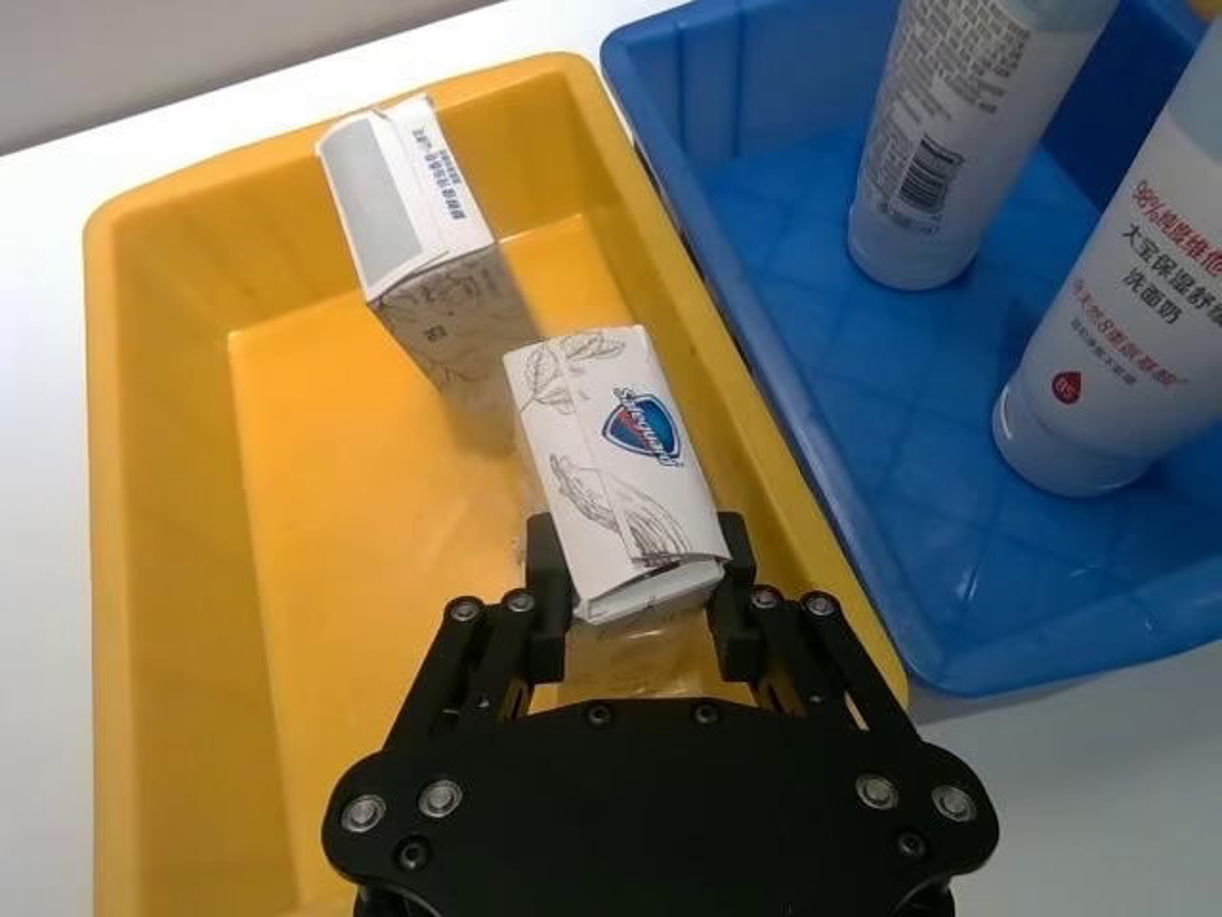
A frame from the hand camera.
Would a 51 mm slot accommodate the white leaf-patterned cardboard pack widthwise? Answer: yep
The white leaf-patterned cardboard pack length? Answer: 61 mm
